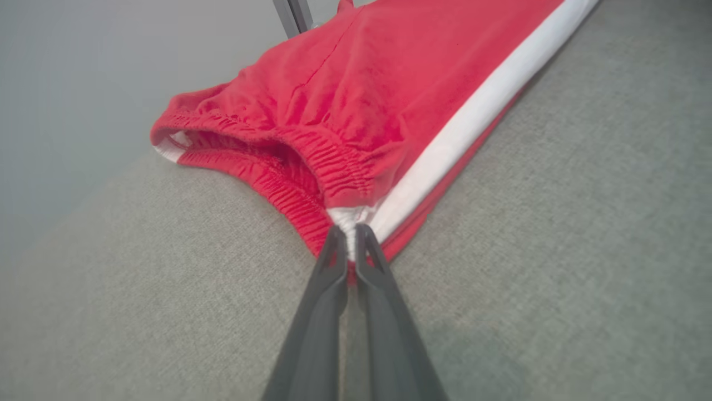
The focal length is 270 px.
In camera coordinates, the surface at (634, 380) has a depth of 9.4 centimeters.
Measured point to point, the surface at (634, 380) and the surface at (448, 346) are 6.9 centimeters apart.
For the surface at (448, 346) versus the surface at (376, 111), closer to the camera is the surface at (448, 346).
